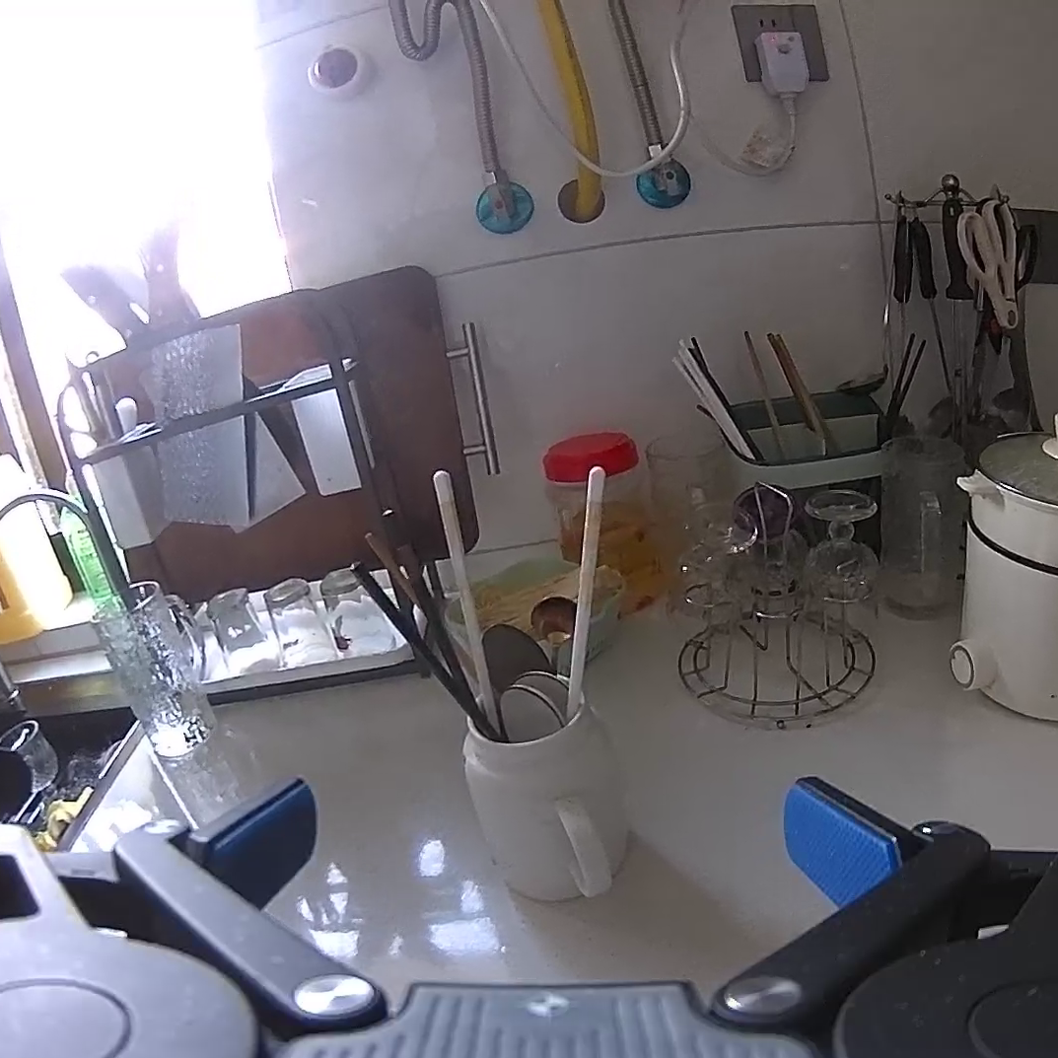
1. Which side of the image should the white pot at (1051, 647) move toward to become horizontally centred?
Left.
2. The white mug narrower than 10 cm? Yes or no?
Yes.
3. So in this shot, is the white pot at (1051, 647) right or left of the white mug?
Right.
